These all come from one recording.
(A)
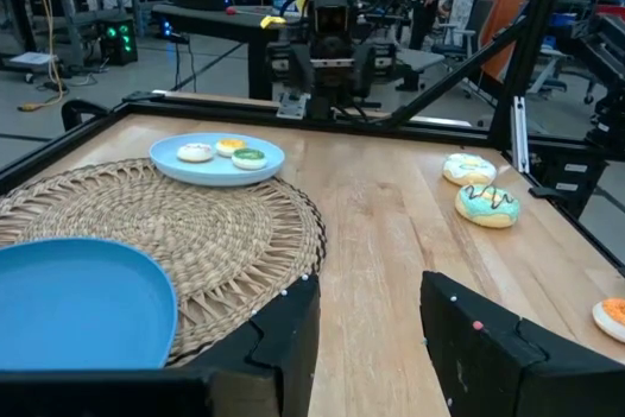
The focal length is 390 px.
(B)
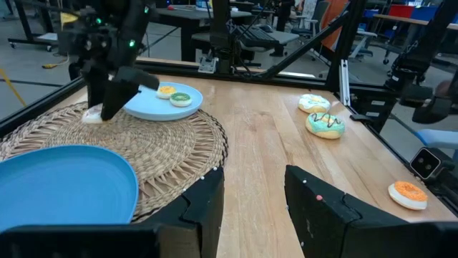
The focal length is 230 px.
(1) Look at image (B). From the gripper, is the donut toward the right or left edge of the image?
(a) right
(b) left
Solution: (a)
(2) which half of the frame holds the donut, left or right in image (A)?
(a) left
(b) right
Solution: (b)
